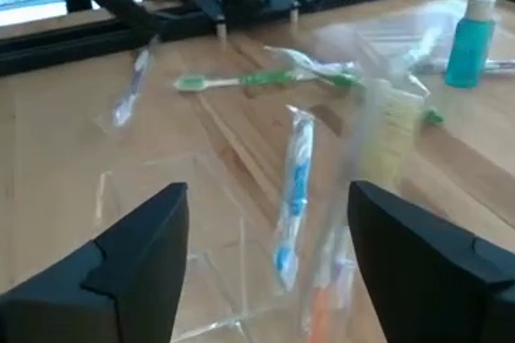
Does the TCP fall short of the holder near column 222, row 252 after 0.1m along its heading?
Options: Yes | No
Yes
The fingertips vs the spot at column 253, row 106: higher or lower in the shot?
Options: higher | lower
lower
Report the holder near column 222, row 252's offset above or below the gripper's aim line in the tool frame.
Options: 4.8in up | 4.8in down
4.8in down
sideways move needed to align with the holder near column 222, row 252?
0.7in to the left
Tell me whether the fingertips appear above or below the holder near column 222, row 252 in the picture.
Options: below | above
above
